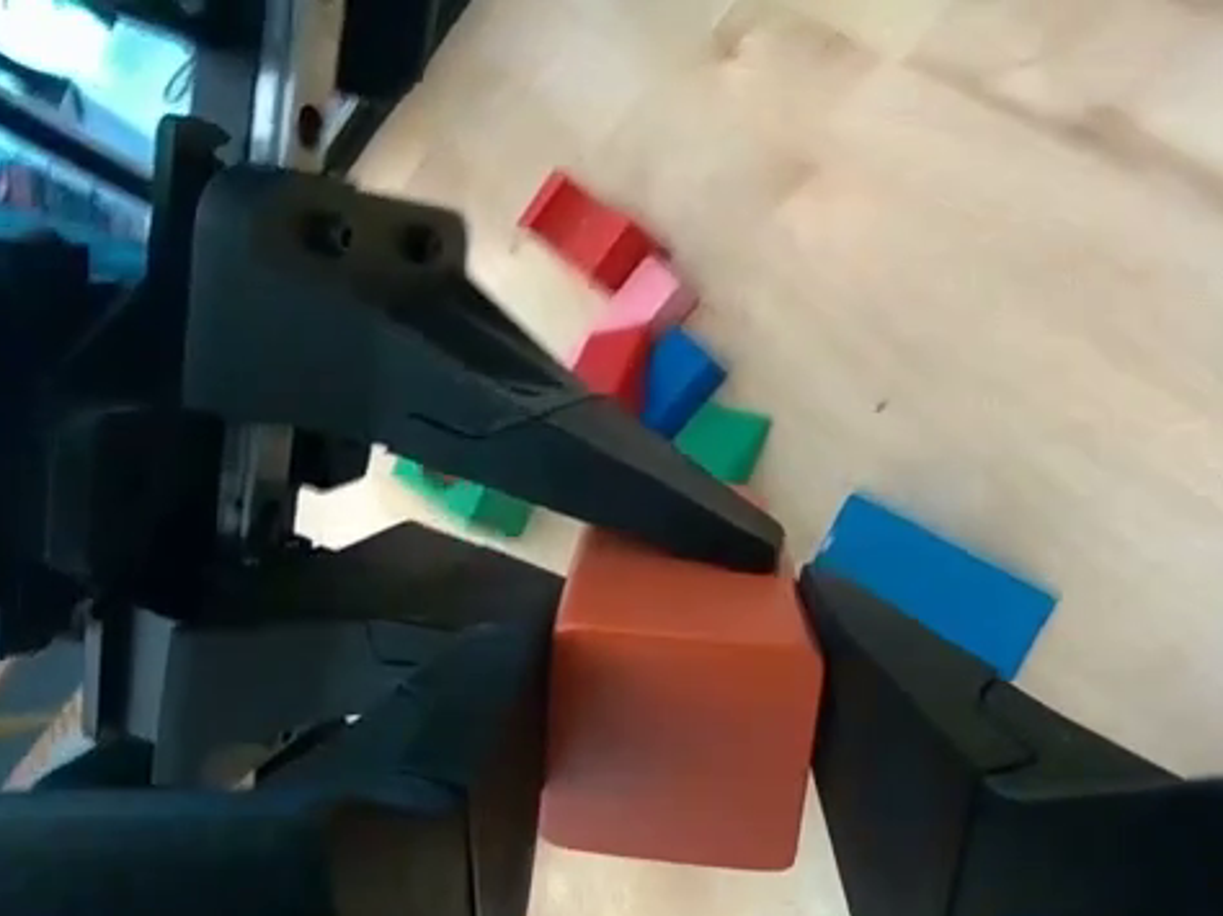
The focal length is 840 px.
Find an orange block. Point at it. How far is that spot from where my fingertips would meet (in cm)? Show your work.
Where the fingertips would meet: at (672, 618), depth: about 11.0 cm
Orange block: at (685, 718), depth: about 9.1 cm
Forward = object depth - fingertip depth = 9.1 - 11.0 = -1.9 cm
Right of the fingertips: about 0.0 cm
Down from the fingertips: about 0.8 cm
Total distance = sqrt(forward^2 + right^2 + down^2) = sqrt((-1.9)^2 + 0.0^2 + 0.8^2) = 2.1 cm
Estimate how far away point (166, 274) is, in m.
0.113
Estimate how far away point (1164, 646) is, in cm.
20.2
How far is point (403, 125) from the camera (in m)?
0.516
